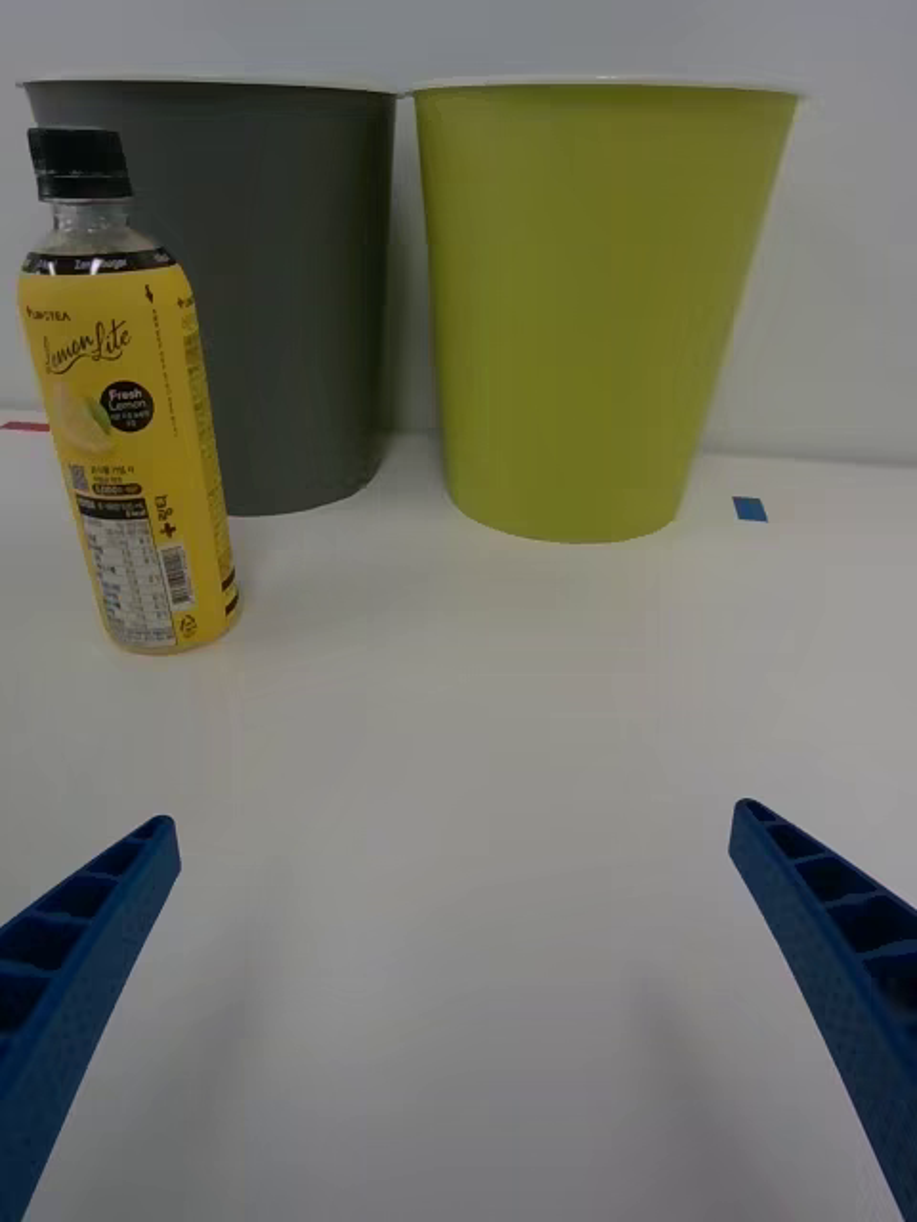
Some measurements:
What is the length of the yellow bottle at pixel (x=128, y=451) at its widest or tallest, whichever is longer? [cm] 20.5 cm
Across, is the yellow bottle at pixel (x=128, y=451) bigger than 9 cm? No
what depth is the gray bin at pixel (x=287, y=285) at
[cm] 40.2 cm
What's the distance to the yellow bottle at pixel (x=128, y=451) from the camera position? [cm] 29.1 cm
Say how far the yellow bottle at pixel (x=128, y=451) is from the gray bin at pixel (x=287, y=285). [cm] 16.3 cm
